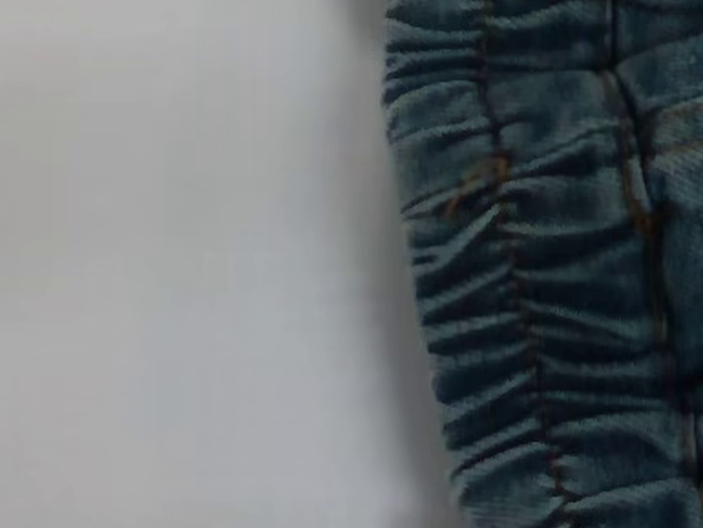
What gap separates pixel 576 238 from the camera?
0.682 feet

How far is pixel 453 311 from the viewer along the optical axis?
8.41 inches

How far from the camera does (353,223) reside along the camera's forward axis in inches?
8.82

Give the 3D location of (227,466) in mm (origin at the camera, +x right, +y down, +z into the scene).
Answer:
(-24, 39, 220)

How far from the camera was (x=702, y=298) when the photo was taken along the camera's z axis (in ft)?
0.668

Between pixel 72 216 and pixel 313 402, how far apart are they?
62 mm

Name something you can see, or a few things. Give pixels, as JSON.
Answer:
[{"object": "gathered elastic band", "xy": [539, 340]}]

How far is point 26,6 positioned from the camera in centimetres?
23.6

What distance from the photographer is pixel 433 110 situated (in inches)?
8.68

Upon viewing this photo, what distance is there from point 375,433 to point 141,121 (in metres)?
0.079

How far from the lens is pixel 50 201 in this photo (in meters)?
0.230

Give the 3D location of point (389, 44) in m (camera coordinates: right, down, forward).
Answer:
(0.008, -0.045, 0.228)

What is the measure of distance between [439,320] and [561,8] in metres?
0.069

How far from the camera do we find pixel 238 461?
0.220 metres
